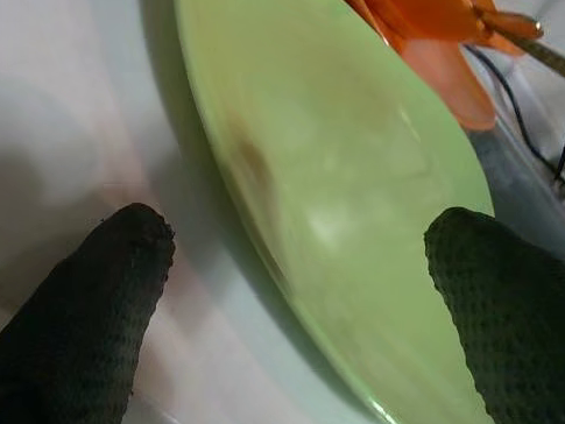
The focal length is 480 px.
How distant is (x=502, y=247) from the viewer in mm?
83

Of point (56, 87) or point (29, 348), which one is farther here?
point (56, 87)

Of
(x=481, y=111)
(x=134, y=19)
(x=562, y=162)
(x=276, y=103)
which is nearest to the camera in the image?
(x=134, y=19)

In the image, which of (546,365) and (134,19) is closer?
(546,365)

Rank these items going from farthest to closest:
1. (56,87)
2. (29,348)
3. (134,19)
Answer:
(134,19) → (56,87) → (29,348)

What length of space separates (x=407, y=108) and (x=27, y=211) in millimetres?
216

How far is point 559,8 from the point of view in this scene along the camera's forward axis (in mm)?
508

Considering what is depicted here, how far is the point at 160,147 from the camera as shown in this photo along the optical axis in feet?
0.40

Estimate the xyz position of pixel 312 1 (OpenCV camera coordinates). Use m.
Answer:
(0.014, -0.100, 0.220)

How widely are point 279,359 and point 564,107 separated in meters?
0.58

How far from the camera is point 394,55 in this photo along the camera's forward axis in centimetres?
25.9

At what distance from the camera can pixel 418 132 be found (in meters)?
0.26

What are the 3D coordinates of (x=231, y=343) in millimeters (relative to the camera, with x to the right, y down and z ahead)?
(-13, 33, 117)

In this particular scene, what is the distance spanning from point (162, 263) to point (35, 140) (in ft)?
0.12

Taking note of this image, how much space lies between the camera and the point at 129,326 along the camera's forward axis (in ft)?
0.25

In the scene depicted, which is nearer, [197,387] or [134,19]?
[197,387]

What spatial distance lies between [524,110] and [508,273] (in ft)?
1.75

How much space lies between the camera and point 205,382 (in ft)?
0.35

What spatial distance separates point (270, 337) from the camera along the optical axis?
127mm

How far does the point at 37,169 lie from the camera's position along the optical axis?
0.09 m

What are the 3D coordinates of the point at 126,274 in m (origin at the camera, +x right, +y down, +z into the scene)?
(-0.026, 0.010, 0.076)

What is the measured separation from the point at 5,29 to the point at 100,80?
0.02 metres
